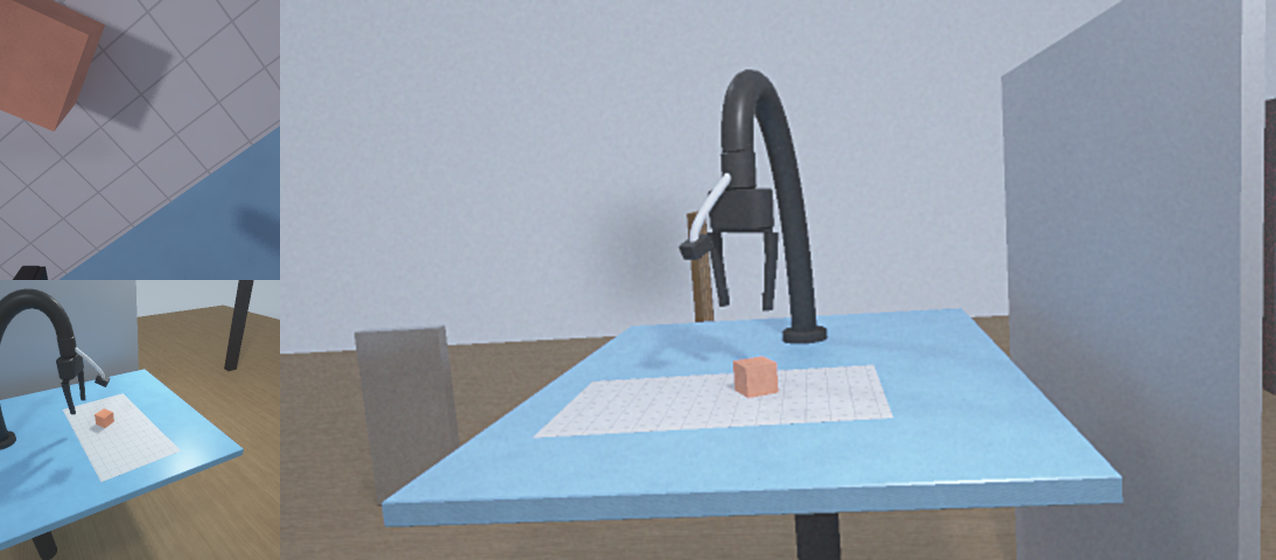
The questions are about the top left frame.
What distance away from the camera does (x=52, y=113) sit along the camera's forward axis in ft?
0.575

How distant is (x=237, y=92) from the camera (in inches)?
8.34

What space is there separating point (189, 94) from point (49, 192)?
0.113 metres

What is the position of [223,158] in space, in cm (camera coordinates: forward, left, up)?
(22.9, -5.3, -1.2)

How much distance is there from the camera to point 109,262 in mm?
267

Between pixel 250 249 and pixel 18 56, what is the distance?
19.6cm

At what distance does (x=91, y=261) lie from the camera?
0.878ft

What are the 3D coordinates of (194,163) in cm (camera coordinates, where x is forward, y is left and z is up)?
(23.2, -3.5, -1.5)

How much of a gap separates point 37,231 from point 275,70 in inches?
7.43

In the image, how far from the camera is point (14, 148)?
0.772 feet

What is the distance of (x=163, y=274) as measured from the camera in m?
0.268

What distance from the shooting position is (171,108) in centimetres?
21.8

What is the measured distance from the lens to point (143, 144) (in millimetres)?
229

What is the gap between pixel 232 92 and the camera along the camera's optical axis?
21.2cm

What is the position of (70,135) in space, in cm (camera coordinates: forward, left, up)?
(23.0, 4.2, 0.3)
